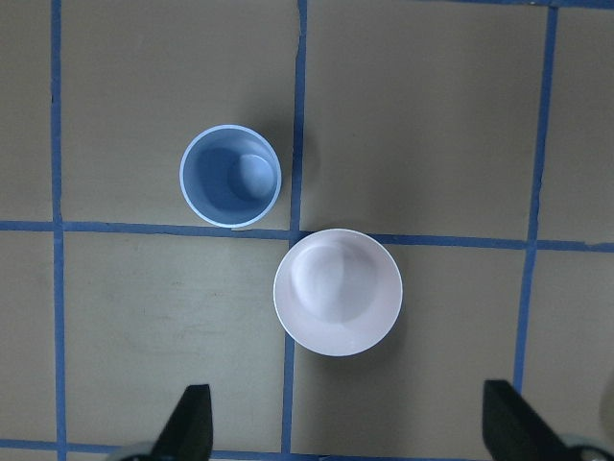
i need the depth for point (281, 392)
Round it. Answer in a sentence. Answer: The depth of point (281, 392) is 47 cm.
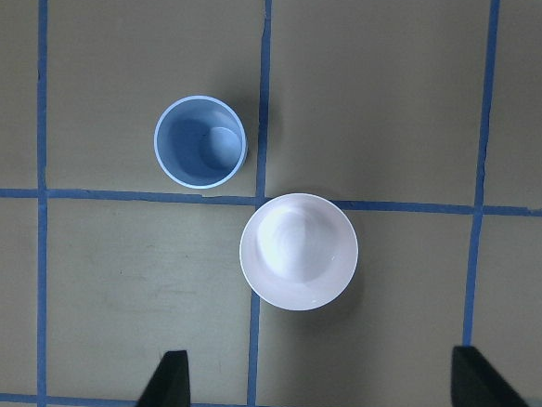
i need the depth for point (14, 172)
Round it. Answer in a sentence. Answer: The depth of point (14, 172) is 48 cm.
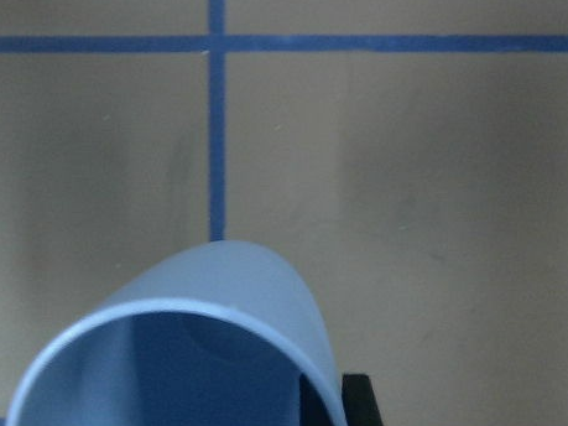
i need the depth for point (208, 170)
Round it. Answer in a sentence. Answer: The depth of point (208, 170) is 34 cm.
